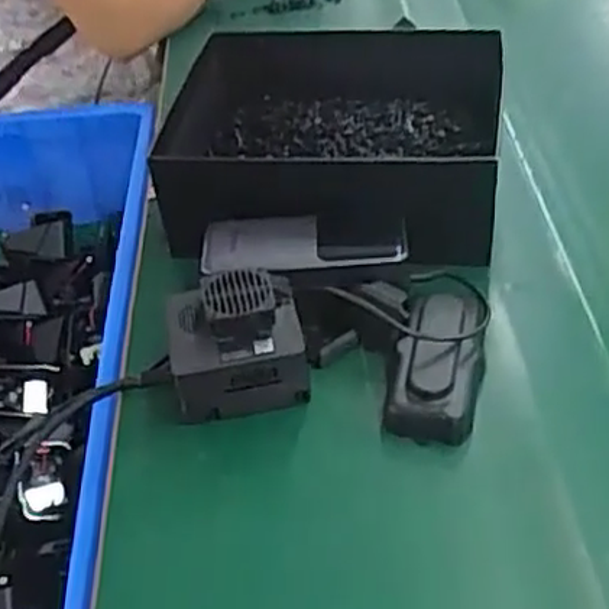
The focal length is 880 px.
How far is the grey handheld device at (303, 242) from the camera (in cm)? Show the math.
Opposite edges: (201, 251), (407, 240)
True span ≈ 13.2 cm
Span in pixels = √((407 − 201)² + (251 − 240)²) = 206 px
Distance = focal length × true span ÷ span in pixels = 880 × 13.2 ÷ 206 = 56.4 cm
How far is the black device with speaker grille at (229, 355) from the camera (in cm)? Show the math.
Opposite edges: (237, 269), (237, 417)
True span ≈ 8.8 cm
Span in pixels = 417 − 269 = 148 px
Distance = focal length × true span ÷ span in pixels = 880 × 8.8 ÷ 148 = 52.3 cm
